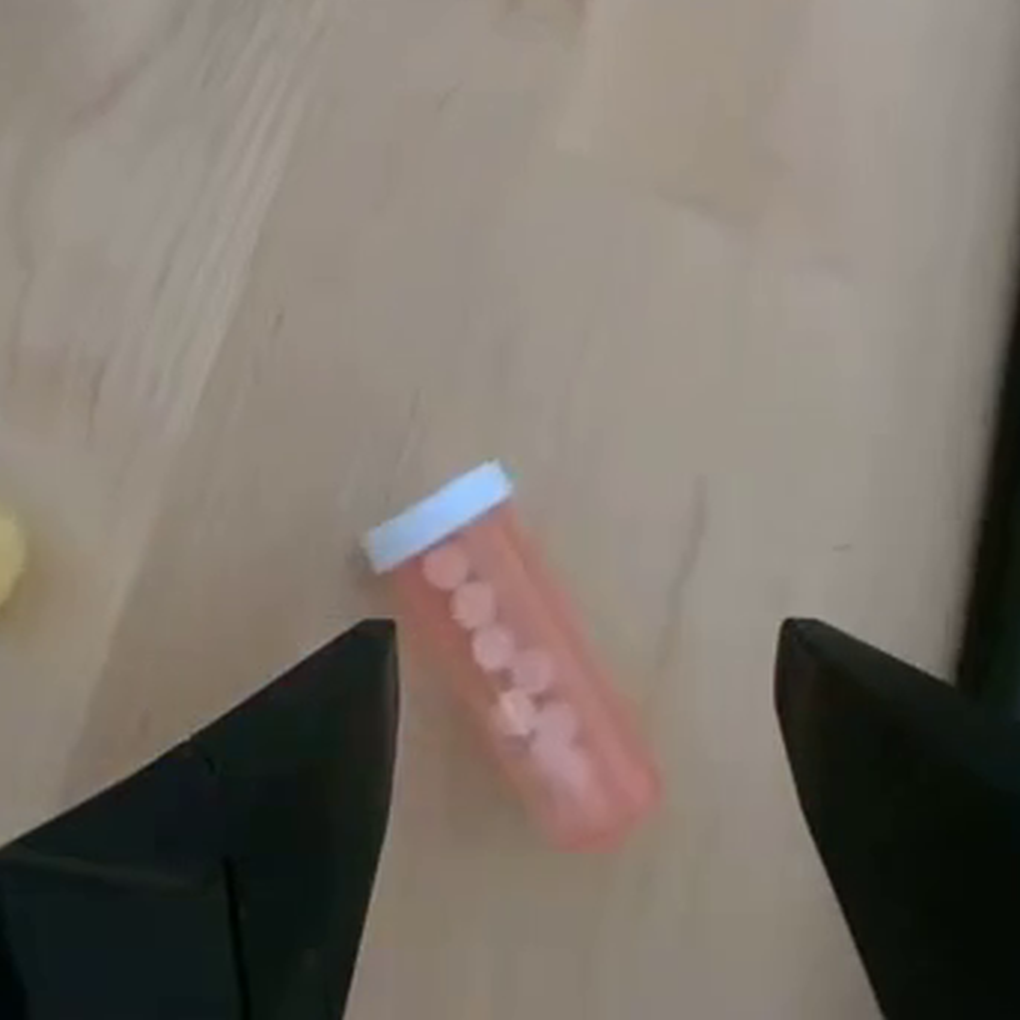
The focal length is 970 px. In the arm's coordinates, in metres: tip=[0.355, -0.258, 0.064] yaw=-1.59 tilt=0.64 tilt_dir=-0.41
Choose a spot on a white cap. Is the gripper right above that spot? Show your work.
White cap: pixel (441, 515)
Going straight down, the gripper lands at: (471, 669)
Error right in the image ≈ -0.006 m
Error up in the image ≈ 0.024 m
Image right, in the arm's axes = (cos(yaw), sin(yaw)) = (cos(-1.59), sin(-1.59)) = (-0.019, -1.000)
Image up, in the arm's axes = (-sin(yaw), cos(yaw)) = (1.000, -0.019)
Move = error right · image right + error up · image up = -0.006 · (-0.019, -1.000) + 0.024 · (1.000, -0.019) = (0.024, 0.006) m
New position = tip + move = (0.355, -0.258) + (0.024, 0.006) = (0.379, -0.252) m
Distance to move = √(0.024² + 0.006²) = 0.025 m
Lined up (within 0.02 m)? 0.025 ≥ 0.02, so no
